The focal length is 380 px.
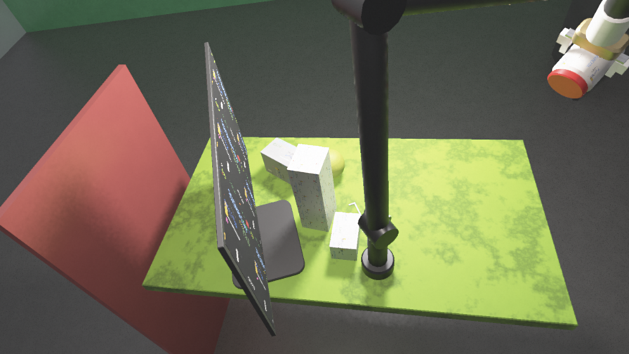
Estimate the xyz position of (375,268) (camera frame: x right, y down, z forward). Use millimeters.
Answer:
(131, 196, 808)

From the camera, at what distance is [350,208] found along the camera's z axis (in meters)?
0.962

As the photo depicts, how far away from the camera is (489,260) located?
0.824m

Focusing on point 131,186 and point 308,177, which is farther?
point 131,186

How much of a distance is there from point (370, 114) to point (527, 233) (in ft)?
1.935

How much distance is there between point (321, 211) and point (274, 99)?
2.100 metres

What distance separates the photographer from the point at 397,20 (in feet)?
1.291

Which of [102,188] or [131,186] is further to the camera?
[131,186]

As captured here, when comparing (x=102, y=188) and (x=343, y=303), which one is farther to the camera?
(x=102, y=188)

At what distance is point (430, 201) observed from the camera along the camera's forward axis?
0.946m

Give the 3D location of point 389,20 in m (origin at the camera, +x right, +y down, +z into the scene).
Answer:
(0.077, -0.161, 0.389)

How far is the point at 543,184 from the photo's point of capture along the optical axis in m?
2.036

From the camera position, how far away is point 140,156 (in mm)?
1133

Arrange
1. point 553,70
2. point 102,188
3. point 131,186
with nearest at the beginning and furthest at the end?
point 553,70 < point 102,188 < point 131,186

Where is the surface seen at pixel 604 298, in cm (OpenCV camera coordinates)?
(124.2, 52.1, 161.5)

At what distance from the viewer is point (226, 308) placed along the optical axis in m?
1.788

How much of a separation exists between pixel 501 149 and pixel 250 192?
0.685 m

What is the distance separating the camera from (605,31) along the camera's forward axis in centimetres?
58.6

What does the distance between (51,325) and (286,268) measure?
5.445 feet

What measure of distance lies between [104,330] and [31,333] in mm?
373

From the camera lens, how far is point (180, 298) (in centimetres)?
137.7

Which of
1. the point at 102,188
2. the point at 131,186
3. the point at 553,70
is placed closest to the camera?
the point at 553,70

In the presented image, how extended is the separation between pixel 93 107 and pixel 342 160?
645 mm
